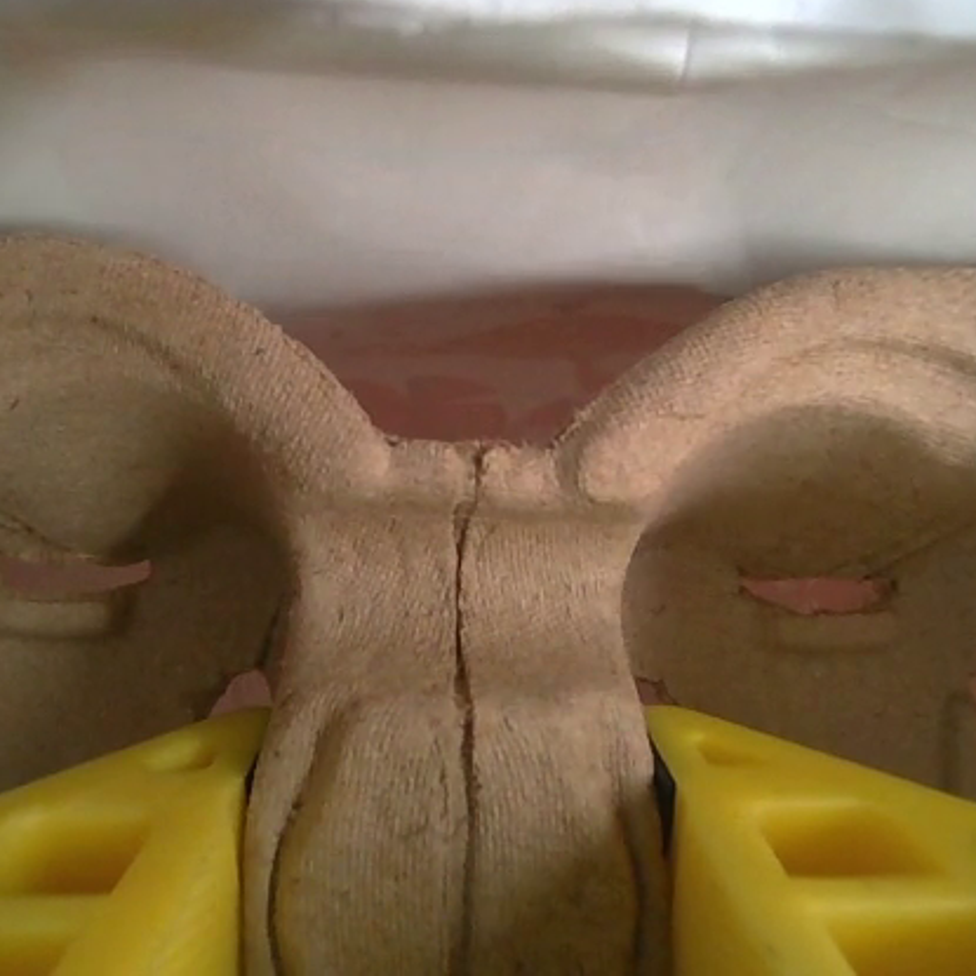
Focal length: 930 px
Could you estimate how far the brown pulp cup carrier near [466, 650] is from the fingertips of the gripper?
2.4 cm
